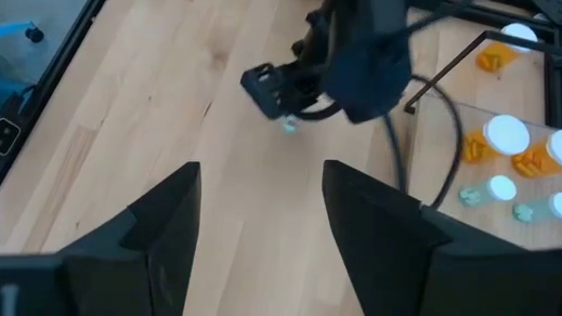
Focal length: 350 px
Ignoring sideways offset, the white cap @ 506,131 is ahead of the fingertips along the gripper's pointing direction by 0.259 meters.
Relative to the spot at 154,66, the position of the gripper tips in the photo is lower.
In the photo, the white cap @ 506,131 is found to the right of the gripper.
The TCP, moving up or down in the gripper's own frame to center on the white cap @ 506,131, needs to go 0.094 meters down.
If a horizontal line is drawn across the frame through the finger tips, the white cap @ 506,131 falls above it.
